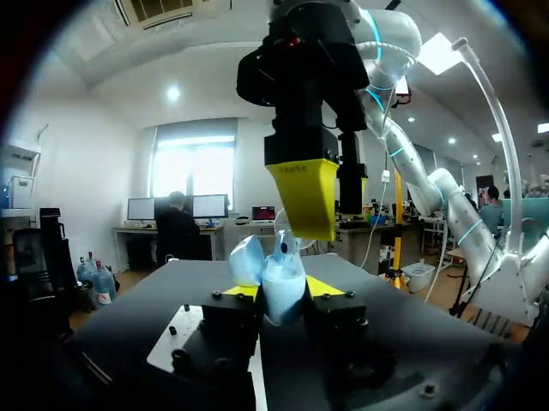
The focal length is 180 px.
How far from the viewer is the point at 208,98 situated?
2070mm

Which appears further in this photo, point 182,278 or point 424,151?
point 424,151

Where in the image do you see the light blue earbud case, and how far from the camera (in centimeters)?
(276, 266), 10.4 centimeters

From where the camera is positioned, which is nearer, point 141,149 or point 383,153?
point 141,149

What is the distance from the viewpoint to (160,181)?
263.7 cm

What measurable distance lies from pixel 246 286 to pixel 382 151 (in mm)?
3778

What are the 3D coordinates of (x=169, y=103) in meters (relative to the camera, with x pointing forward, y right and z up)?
(1.957, -1.690, 1.591)

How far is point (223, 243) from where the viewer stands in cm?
262.7

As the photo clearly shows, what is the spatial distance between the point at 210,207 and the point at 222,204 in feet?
0.564

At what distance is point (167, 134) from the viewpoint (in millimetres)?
2583

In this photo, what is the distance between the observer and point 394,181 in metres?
2.961

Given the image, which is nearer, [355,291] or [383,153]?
[355,291]

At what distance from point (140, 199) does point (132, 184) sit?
65.8cm

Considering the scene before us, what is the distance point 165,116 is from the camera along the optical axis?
2256 mm

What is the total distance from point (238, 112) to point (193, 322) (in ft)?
9.800

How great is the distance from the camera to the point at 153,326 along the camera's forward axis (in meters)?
0.204

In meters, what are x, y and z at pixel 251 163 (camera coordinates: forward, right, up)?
(2.813, -0.494, 0.731)

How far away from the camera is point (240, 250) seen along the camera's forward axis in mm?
99
